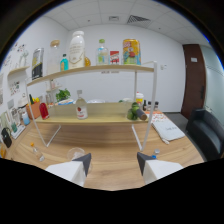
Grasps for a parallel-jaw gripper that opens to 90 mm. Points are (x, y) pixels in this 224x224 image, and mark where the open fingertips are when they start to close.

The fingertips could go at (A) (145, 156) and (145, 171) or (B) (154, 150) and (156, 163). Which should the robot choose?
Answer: B

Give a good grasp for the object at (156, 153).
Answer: [[152, 152], [156, 160]]

